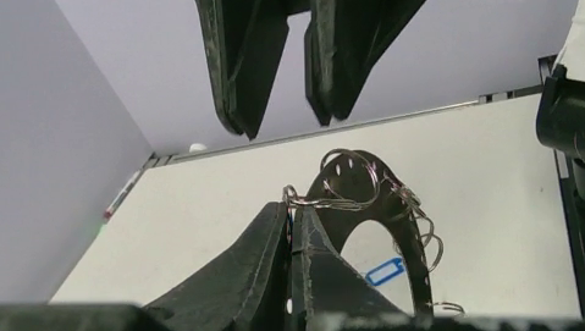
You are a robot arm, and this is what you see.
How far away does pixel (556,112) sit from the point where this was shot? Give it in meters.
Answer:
0.453
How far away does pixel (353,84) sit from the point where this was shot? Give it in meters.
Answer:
0.152
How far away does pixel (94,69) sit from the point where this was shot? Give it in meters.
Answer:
0.990
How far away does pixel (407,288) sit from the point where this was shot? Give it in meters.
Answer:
0.542
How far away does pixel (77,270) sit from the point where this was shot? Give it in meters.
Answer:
0.834
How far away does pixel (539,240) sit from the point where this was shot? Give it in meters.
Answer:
0.521
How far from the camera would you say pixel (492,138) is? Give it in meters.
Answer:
0.677
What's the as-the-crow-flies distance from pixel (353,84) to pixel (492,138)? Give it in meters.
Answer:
0.578
